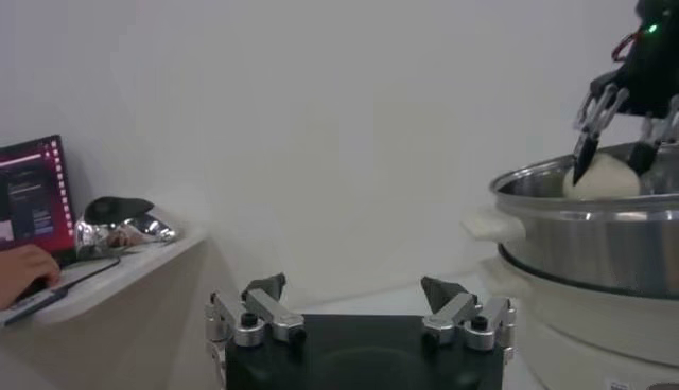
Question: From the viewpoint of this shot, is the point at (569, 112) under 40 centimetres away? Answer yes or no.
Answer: No.

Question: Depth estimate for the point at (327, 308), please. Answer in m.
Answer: Around 0.673 metres.

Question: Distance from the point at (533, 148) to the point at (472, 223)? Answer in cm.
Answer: That's roughly 37.9 centimetres.

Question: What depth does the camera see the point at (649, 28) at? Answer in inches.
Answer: That's 13.5 inches.

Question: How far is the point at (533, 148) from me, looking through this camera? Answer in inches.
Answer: Looks like 25.1 inches.

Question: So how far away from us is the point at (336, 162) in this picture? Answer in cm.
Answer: I'd estimate 66.2 centimetres.

